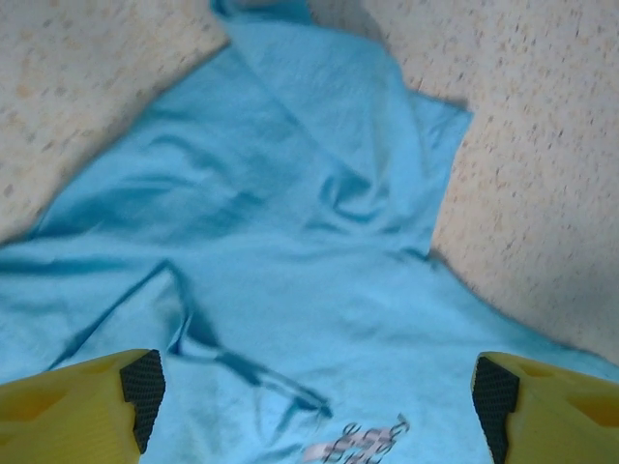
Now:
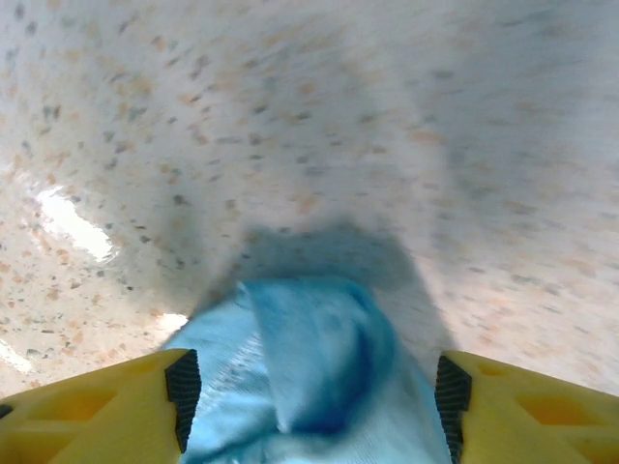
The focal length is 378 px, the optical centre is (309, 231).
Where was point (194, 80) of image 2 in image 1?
out of view
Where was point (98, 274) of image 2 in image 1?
out of view
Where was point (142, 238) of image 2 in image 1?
out of view
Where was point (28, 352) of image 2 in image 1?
out of view
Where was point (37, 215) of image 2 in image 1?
out of view
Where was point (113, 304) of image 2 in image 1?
out of view
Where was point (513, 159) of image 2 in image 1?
out of view
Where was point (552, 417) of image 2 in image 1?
on the gripper
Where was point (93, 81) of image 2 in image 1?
out of view
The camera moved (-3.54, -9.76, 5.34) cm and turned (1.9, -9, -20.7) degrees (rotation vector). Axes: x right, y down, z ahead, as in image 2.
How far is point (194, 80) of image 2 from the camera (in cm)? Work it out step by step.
Same point in image 1: out of view, so can't triangulate
Depth by eye ≈ 8.5 cm
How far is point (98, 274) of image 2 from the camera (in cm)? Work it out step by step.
Same point in image 1: out of view, so can't triangulate
Depth by eye ≈ 10.0 cm
